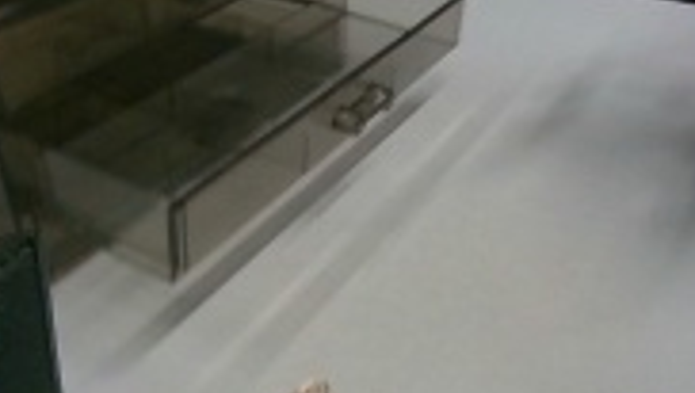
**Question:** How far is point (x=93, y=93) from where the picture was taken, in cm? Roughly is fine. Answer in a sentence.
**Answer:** The depth of point (x=93, y=93) is 31 centimetres.

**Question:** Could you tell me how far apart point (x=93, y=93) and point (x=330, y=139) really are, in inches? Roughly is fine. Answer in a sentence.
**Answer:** The distance separating point (x=93, y=93) and point (x=330, y=139) is roughly 4 inches.

